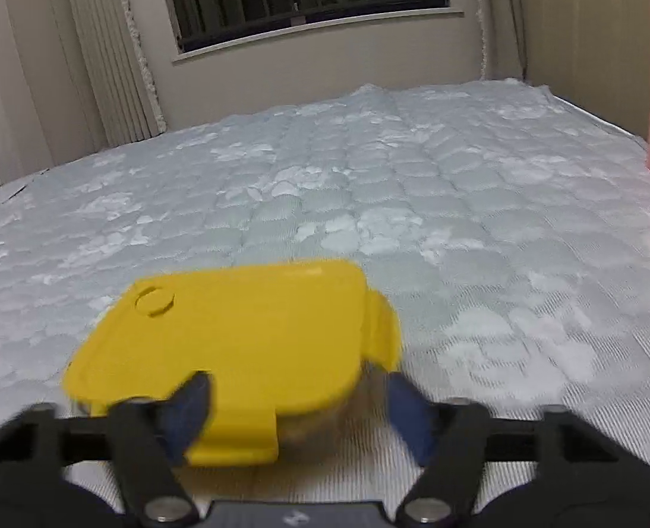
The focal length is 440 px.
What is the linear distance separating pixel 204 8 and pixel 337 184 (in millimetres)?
1887

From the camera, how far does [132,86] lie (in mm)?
1978

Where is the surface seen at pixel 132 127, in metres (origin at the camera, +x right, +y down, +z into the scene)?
(-0.983, -0.717, 2.067)

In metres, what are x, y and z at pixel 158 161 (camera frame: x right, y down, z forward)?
(-0.397, -0.248, 0.993)

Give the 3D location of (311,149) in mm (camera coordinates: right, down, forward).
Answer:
(-24, -215, 817)

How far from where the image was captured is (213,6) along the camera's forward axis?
76.57 inches

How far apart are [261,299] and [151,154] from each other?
3.137ft

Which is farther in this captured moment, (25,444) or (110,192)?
(110,192)

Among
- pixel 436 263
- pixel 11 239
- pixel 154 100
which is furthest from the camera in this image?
pixel 154 100

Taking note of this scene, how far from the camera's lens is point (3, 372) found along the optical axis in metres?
0.373

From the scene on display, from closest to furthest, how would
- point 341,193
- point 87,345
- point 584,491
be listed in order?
point 584,491 → point 87,345 → point 341,193

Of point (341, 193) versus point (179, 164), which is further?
point (179, 164)

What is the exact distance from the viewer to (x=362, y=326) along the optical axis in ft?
0.831

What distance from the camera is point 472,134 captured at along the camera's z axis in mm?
740

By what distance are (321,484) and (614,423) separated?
188 mm

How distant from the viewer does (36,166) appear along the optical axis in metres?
1.575

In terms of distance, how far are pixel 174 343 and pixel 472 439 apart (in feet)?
0.765

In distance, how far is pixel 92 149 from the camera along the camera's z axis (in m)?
1.982

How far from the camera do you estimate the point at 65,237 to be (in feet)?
2.269

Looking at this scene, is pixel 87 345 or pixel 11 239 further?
pixel 11 239

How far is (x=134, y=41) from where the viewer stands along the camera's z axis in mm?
1881

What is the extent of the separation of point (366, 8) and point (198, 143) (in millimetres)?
1350

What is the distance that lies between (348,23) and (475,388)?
2.019m
